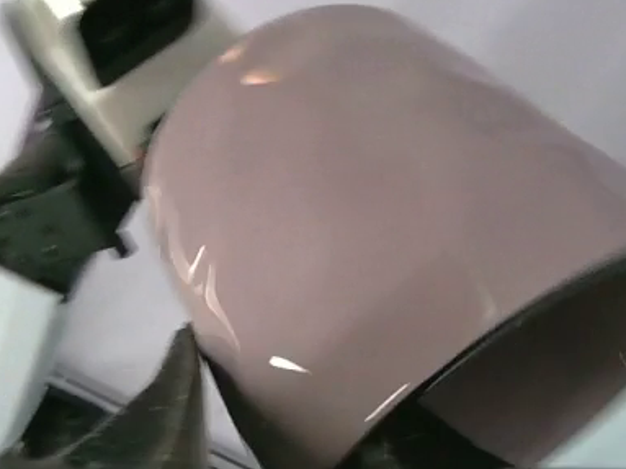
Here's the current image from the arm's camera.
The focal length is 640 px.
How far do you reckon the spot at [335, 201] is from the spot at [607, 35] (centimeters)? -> 61.5
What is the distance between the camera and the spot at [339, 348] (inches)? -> 3.8
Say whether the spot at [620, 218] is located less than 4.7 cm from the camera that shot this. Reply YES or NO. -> NO
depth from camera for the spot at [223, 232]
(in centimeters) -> 11.5
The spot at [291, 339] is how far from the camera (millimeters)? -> 100
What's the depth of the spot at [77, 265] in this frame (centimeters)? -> 30.8
